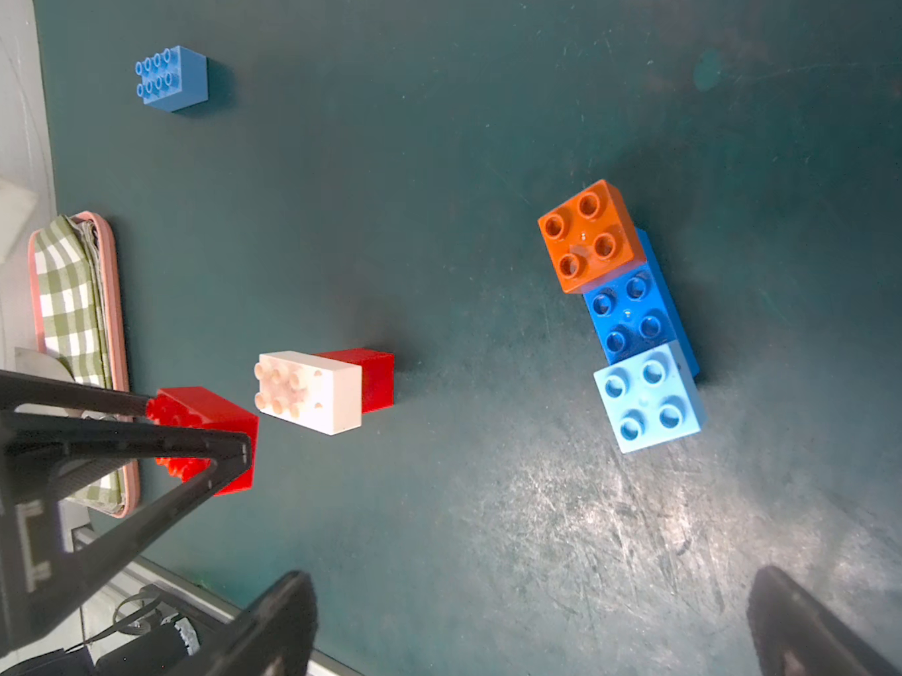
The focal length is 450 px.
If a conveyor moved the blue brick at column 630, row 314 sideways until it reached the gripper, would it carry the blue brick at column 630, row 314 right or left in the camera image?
left

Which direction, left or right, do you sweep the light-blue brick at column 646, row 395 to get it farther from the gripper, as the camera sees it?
right

